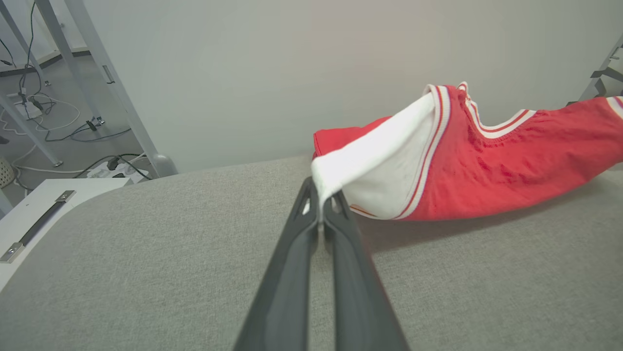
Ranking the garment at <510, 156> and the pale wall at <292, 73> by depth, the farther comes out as the pale wall.
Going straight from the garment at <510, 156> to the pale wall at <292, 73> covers 15.6 in.
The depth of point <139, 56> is 16.8 in.
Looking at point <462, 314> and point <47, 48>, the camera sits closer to point <462, 314>.
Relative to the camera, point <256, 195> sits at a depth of 11.5 in.
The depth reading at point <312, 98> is 21.0 in.
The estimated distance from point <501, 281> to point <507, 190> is 3.6 in.
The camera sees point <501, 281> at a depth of 7.9 in.
